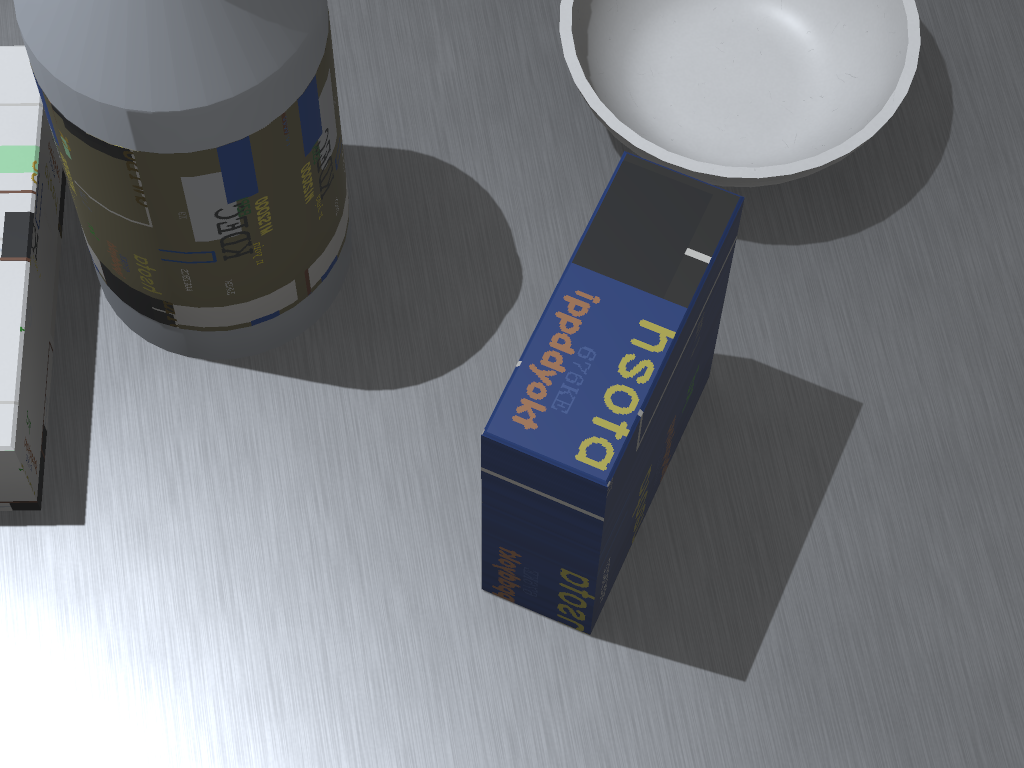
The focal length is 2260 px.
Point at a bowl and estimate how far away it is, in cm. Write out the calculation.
Location: (742, 79)
Opposite edges: (581, 93), (906, 93)
Size in pixels = 906 - 581 = 325 px
Real size ~ 7.9 cm
Depth = focal length * real size / size in pixels = 2260 * 7.9 / 325 = 54.9 cm
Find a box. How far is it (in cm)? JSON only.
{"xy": [604, 391], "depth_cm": 45.1}
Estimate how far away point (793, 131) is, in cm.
57.6
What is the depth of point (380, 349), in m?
0.551
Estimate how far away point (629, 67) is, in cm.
58.2
